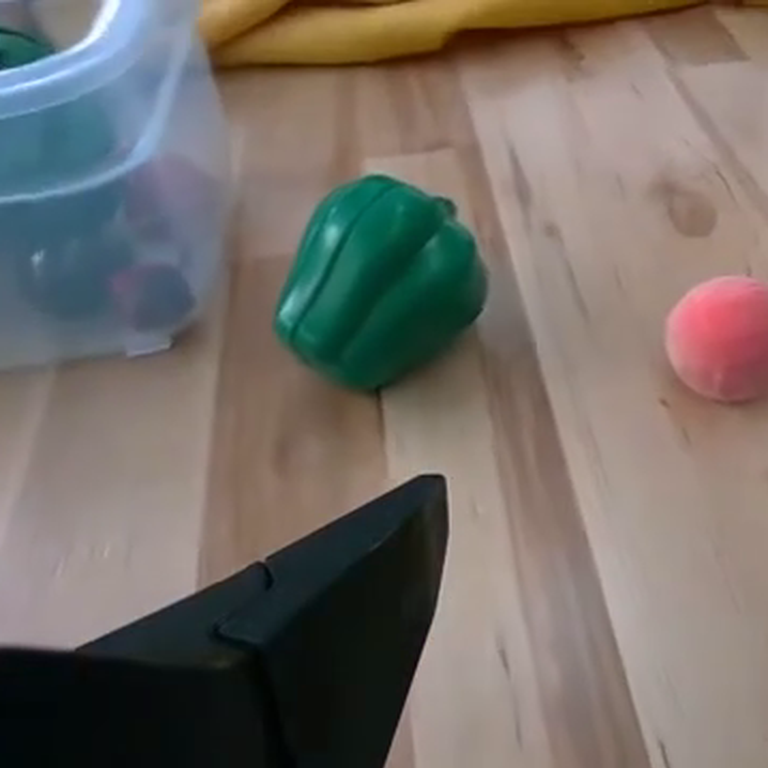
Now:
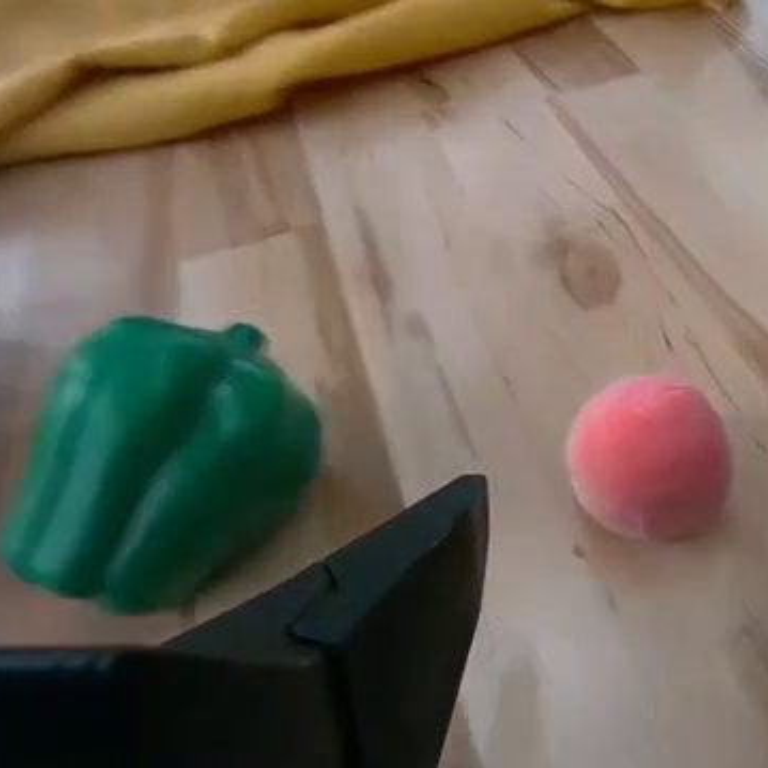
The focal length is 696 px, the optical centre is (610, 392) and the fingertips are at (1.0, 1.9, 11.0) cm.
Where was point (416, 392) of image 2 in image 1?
[547, 277]
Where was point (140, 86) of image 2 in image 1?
[337, 15]
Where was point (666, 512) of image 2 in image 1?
[736, 380]
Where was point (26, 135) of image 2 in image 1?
[246, 44]
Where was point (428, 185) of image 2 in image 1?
[564, 126]
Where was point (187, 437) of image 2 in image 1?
[406, 271]
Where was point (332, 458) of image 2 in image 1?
[481, 316]
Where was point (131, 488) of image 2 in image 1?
[369, 296]
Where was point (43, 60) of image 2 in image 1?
out of view
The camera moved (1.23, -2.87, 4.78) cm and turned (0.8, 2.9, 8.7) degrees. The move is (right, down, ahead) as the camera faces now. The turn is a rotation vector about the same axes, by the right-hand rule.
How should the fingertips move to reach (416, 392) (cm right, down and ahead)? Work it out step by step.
In image 1: (547, 277)
Lens distortion: small
Without the rotation = (547, 277) rotated by (-0.8, -2.9, -8.7) degrees = (496, 300)
Shift in y = 300 − 392 = -92 px
Pixels from centre = 300 − 392 = -92 px
Depth = (focal length × move down − pixels from centre × move ahead) ÷ shift = (696 × (-2.87) − (-92) × 4.78) ÷ (-92) = (-1997.52 − (-439.76)) ÷ (-92) = -1557.76 ÷ (-92) = 16.9 cm
Right of the camera = (x − centre x) × depth ÷ focal length = (416 − 610) × 16.9 ÷ 696 = -4.7 cm
Down from the camera = (y − centre y) × depth ÷ focal length = (392 − 392) × 16.9 ÷ 696 = 0.0 cm
From the fingertips = (right, down, depth) − fingertips = (-4.7, 0.0, 16.9) − (1.0, 1.9, 11.0) = (-5.7, -1.9, 5.9) cm
Between the fingers? no
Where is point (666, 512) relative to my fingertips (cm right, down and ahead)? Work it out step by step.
In image 1: (736, 380)
Lens distortion: small
Without the rotation = (736, 380) rotated by (-0.8, -2.9, -8.7) degrees = (698, 374)
Shift in y = 374 − 512 = -138 px
Pixels from centre = 374 − 392 = -18 px
Depth = (focal length × move down − pixels from centre × move ahead) ÷ shift = (696 × (-2.87) − (-18) × 4.78) ÷ (-138) = (-1997.52 − (-86.04)) ÷ (-138) = -1911.48 ÷ (-138) = 13.9 cm
Right of the camera = (x − centre x) × depth ÷ focal length = (666 − 610) × 13.9 ÷ 696 = 1.1 cm
Down from the camera = (y − centre y) × depth ÷ focal length = (512 − 392) × 13.9 ÷ 696 = 2.4 cm
From the fingertips = (right, down, depth) − fingertips = (1.1, 2.4, 13.9) − (1.0, 1.9, 11.0) = (0.1, 0.5, 2.9) cm
Between the fingers? no
